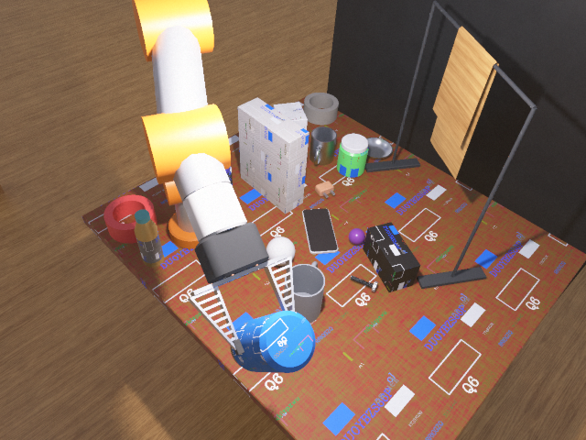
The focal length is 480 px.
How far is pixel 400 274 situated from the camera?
3.398 feet

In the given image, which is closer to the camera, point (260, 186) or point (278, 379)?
point (278, 379)

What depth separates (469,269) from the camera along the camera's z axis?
3.674 ft

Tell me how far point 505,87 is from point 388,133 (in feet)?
1.417

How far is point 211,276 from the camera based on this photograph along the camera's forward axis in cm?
57.9

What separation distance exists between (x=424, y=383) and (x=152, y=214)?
2.317 feet

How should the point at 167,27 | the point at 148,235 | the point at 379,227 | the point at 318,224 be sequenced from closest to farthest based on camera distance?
1. the point at 167,27
2. the point at 148,235
3. the point at 379,227
4. the point at 318,224

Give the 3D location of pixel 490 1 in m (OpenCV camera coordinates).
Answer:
(0.472, -0.522, 1.147)

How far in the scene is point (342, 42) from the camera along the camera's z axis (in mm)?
1534

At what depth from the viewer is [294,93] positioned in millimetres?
2831

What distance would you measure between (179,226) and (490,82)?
73.3 centimetres

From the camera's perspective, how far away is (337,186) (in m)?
1.308

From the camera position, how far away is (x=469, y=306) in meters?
1.063

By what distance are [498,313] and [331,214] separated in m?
0.453

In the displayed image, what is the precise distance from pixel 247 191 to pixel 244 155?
0.323ft

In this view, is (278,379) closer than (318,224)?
Yes

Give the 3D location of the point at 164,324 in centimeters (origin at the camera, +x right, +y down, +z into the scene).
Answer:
(-47.1, 38.0, 175.6)

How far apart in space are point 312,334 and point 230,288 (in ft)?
1.770

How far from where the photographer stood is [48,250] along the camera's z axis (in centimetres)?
195.9

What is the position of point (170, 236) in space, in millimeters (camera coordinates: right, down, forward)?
(-292, 41, 1148)

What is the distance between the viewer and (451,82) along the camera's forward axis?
0.991 meters

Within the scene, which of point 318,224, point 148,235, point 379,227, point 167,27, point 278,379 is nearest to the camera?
point 167,27
